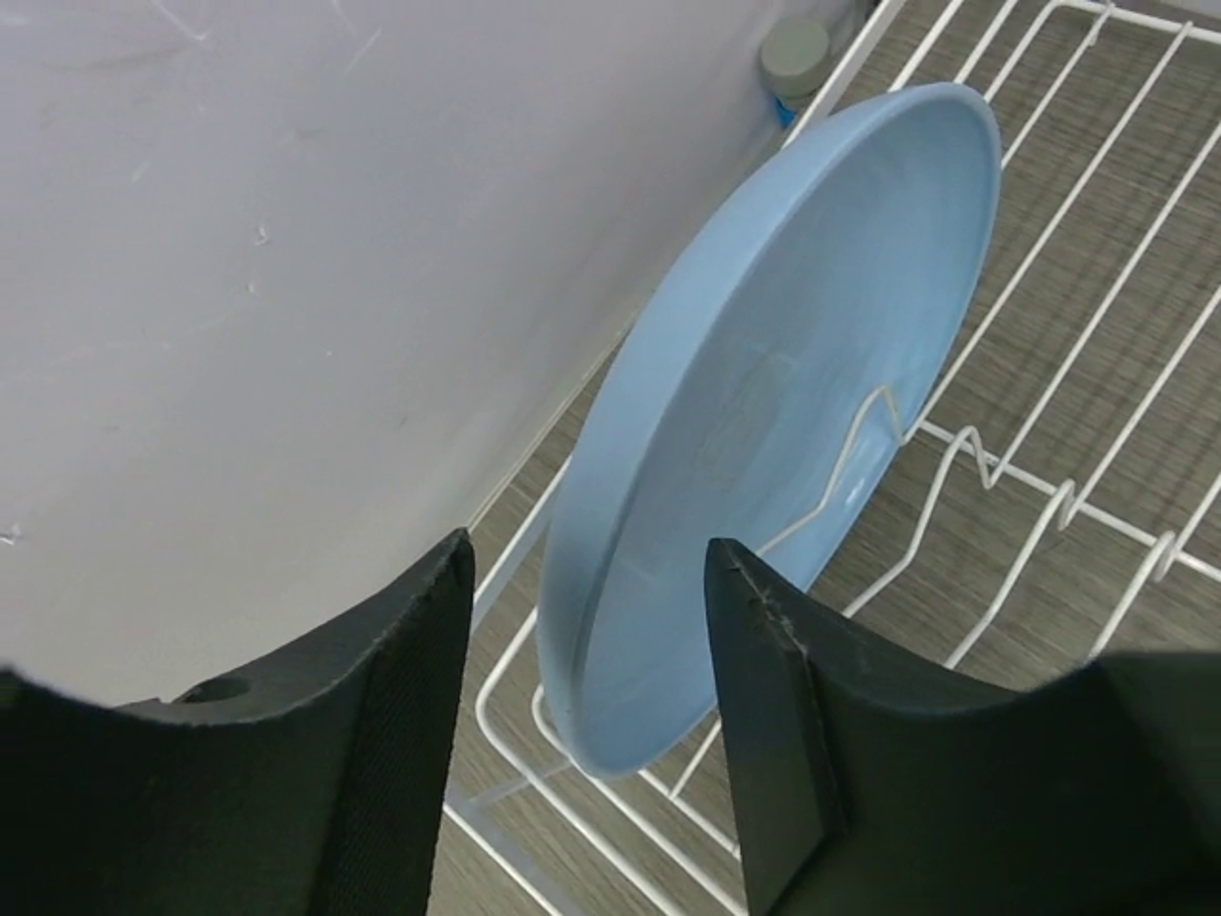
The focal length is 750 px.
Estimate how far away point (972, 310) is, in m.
0.303
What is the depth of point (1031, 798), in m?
0.044
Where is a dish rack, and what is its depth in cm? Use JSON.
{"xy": [1040, 533], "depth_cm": 27.2}
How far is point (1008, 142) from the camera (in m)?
0.315
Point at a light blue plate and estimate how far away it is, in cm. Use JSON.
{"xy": [825, 287], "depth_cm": 19.8}
